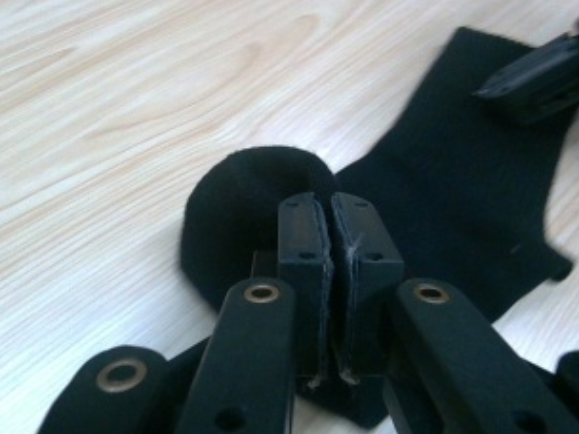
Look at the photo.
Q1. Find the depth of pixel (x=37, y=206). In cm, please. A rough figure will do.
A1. Estimated at 16 centimeters.

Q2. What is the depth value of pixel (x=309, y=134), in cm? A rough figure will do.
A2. Its depth is about 19 centimeters.

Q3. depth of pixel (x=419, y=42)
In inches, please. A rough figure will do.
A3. Its depth is about 9 inches.

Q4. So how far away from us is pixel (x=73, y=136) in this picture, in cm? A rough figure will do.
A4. I'd say 18 centimeters.

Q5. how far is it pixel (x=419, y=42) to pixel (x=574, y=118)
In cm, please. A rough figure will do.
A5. I get 9 centimeters.

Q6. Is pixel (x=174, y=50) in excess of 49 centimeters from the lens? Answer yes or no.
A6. no

